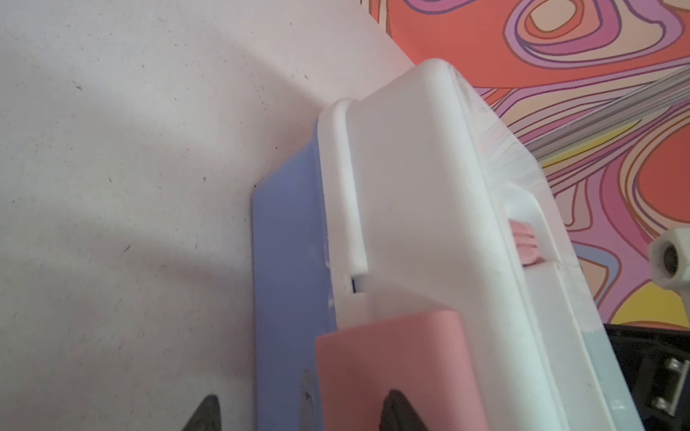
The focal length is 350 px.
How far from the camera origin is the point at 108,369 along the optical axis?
0.125 meters

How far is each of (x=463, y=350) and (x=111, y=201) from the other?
15.1cm

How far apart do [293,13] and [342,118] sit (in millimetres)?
228

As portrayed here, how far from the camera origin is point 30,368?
10.8 cm

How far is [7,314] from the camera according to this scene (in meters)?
0.107

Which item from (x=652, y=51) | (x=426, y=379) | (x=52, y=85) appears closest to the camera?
(x=426, y=379)

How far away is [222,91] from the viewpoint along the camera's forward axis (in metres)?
0.223

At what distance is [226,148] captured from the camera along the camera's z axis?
0.687 feet

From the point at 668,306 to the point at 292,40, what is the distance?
2.180 feet

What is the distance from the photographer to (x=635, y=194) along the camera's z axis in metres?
0.680

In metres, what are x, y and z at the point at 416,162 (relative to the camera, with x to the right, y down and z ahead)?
(0.026, -0.019, 0.138)

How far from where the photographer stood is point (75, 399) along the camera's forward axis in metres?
0.115

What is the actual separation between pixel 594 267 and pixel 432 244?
0.689 meters

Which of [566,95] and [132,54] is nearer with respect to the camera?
[132,54]

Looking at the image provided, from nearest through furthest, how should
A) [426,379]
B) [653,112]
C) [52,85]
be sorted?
[426,379] < [52,85] < [653,112]

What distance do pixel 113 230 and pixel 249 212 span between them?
0.078 meters

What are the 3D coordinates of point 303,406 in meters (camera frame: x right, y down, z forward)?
(-0.018, 0.076, 0.147)

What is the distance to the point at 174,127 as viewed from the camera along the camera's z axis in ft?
0.609

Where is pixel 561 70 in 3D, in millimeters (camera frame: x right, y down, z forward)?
(371, -237, 666)

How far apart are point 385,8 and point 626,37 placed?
0.400 meters

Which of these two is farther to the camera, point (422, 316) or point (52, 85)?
point (52, 85)

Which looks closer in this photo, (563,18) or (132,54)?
(132,54)

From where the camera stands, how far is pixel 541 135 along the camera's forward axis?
791 mm
